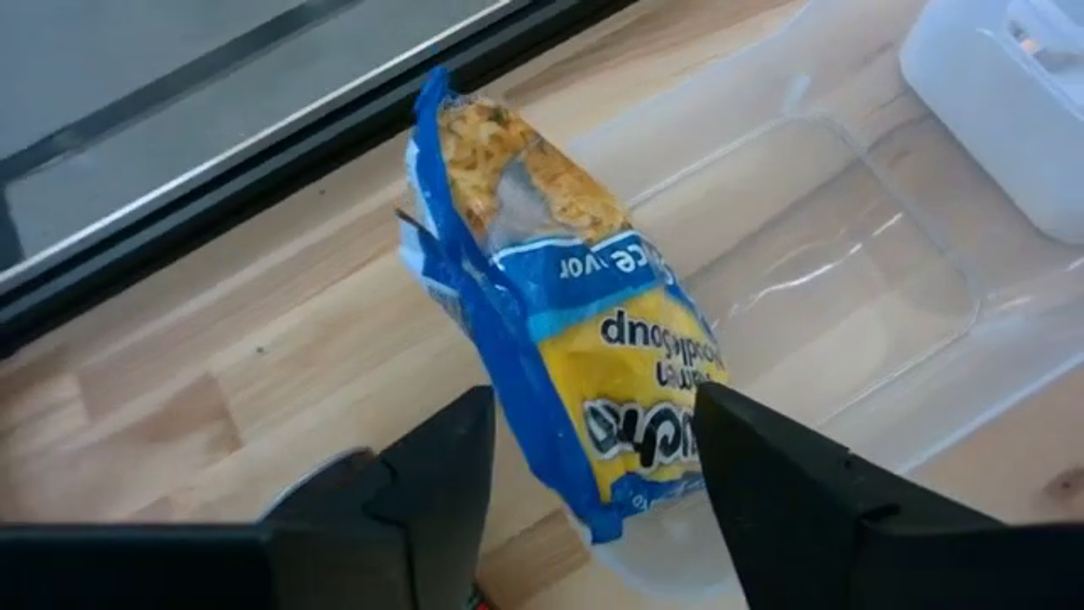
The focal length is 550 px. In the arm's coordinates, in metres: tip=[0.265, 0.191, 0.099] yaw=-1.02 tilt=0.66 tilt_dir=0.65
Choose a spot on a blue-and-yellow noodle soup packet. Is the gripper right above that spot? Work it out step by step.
Blue-and-yellow noodle soup packet: at (576, 373)
Spot straight below the gripper: (597, 413)
Offset right in the picture: about -0.004 m
Offset up in the picture: about 0.008 m
Picture right, in the arm's axes = (cos(yaw), sin(yaw)) = (cos(-1.02), sin(-1.02)) = (0.523, -0.852)
Picture up, in the arm's axes = (-sin(yaw), cos(yaw)) = (0.852, 0.523)
Move = offset right * picture right + offset up * picture up = -0.004 * (0.523, -0.852) + 0.008 * (0.852, 0.523) = (0.005, 0.008) m
Goal = tip + move = (0.265, 0.191) + (0.005, 0.008) = (0.270, 0.199) m
Length of the move = sqrt(0.005^2 + 0.008^2) = 0.009 m
Lined up (within 0.02 m)? 0.009 < 0.02, so yes
